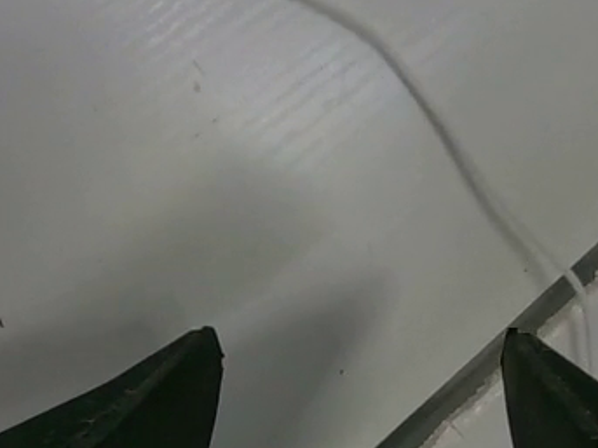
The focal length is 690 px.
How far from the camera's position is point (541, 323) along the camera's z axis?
0.229 meters

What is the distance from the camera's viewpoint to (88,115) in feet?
0.507

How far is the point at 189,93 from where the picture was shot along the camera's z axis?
0.528ft

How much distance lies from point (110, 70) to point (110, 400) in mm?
77

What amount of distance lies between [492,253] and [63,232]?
12.4 cm

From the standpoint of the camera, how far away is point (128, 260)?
0.167m

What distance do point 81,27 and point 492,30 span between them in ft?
0.346

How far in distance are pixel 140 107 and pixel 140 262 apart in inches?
1.44

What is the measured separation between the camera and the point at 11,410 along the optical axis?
0.168m

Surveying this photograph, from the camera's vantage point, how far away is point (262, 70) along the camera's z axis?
16.6 cm

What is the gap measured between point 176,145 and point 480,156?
8.8 cm

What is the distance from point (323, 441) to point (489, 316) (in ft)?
0.220

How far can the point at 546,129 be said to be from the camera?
204 mm

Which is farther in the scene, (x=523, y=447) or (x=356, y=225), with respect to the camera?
(x=356, y=225)

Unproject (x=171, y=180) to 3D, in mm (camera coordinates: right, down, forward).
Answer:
(-29, -10, 166)

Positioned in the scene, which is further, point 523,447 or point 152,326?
point 152,326

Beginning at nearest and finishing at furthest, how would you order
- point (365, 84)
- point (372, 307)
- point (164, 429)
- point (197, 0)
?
point (164, 429)
point (197, 0)
point (365, 84)
point (372, 307)

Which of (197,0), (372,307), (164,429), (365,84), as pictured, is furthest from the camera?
(372,307)

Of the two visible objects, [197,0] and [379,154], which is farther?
[379,154]

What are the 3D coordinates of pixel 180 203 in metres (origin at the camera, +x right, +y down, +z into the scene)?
(-0.028, -0.005, 0.168)

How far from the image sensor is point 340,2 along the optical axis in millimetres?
168

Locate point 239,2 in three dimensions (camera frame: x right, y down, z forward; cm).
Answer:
(-1.3, -5.0, 15.9)

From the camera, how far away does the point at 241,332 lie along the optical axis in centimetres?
18.5
